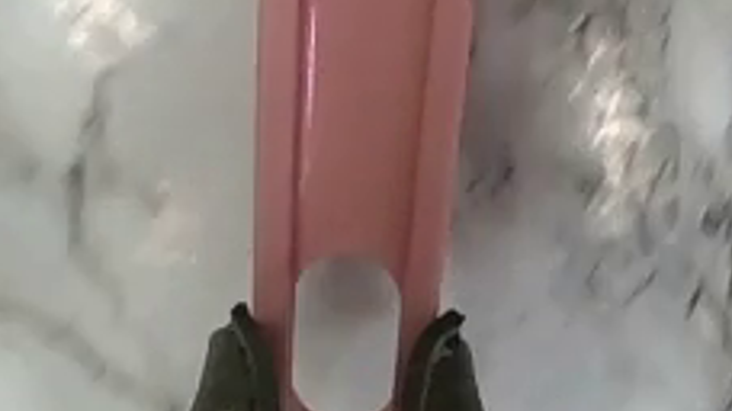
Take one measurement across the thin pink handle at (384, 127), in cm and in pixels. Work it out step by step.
Actual span ≈ 2.1 cm
Opposite edges: (259, 123), (458, 130)
Span in pixels = √((458 − 259)² + (130 − 123)²) = 199 px
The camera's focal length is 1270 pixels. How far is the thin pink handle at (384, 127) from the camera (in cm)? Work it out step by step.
Distance = focal length × actual span / span in pixels = 1270 × 2.1 / 199 = 13.4 cm
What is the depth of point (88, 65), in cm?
15.2
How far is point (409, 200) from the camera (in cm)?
13.8
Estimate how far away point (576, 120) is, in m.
0.155
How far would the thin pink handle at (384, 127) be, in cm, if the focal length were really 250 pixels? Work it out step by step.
Distance = focal length × actual span / span in pixels = 250 × 2.1 / 199 = 2.6 cm
